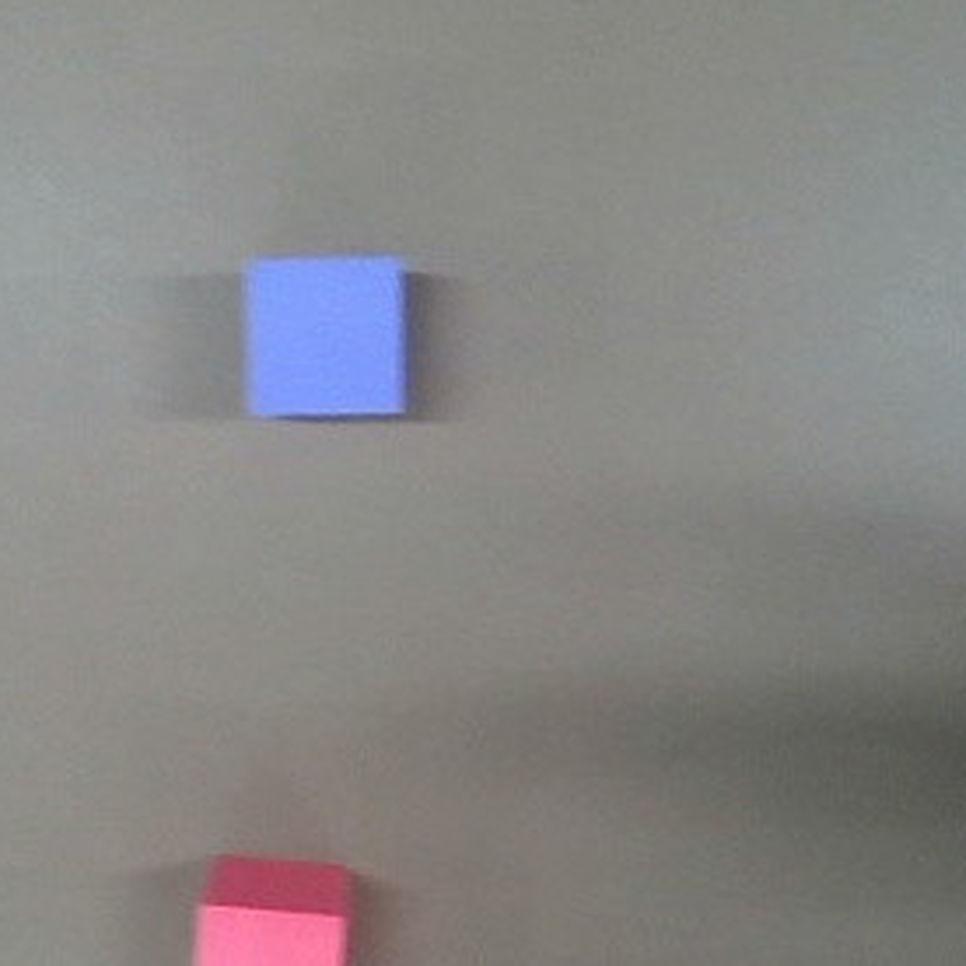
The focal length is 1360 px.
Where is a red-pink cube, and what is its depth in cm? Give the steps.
Pixel: (274, 915)
Endpoints: (198, 947), (345, 958)
Apparent span = sqrt((345 - 198)^2 + (958 - 947)^2) = 147 px
Actual span: about 6.3 cm
Depth = focal length * actual span / apparent span = 1360 * 6.3 / 147 = 58.3 cm
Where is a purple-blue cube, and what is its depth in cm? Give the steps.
Pixel: (323, 309)
Endpoints: (246, 336), (404, 336)
Apparent span = 404 - 246 = 158 px
Actual span: about 6.2 cm
Depth = focal length * actual span / apparent span = 1360 * 6.2 / 158 = 53.4 cm
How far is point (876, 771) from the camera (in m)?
0.618
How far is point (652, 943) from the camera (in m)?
0.634
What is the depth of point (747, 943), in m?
0.633
